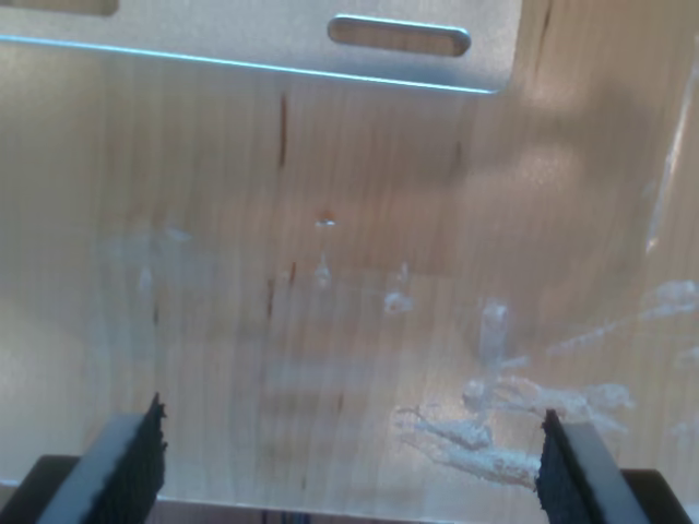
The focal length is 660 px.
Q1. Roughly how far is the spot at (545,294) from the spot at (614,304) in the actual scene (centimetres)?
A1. 1.8 cm

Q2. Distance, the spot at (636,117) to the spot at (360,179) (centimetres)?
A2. 6.7 cm

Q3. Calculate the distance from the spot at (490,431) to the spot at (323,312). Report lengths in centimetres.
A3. 5.5 cm

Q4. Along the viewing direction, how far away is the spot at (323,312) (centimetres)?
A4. 16.8 cm

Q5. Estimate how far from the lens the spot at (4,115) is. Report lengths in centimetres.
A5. 15.4 cm

